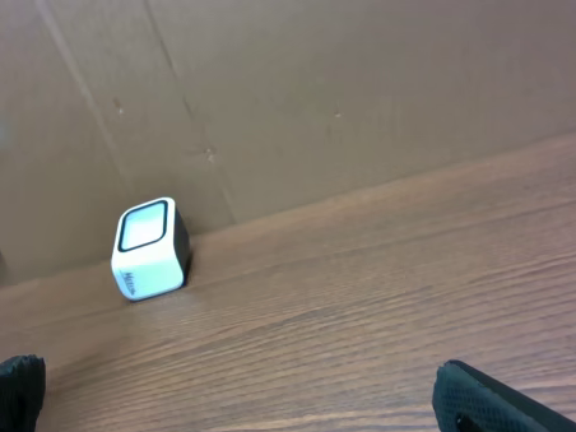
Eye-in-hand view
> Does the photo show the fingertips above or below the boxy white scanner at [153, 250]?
Below.
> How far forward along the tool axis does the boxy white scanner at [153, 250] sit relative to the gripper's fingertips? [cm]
39.2cm.
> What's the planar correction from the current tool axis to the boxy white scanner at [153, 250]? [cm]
Left 11.0cm, down 17.2cm.
